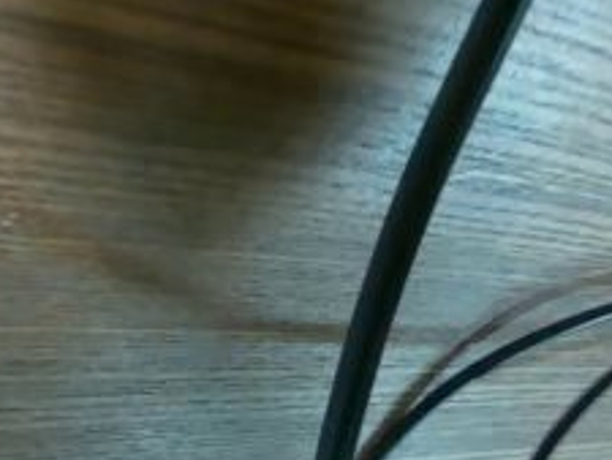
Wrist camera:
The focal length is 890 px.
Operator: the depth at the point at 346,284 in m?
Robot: 0.157m
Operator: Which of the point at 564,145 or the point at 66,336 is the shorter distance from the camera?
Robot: the point at 66,336
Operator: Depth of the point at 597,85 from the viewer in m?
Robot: 0.164m
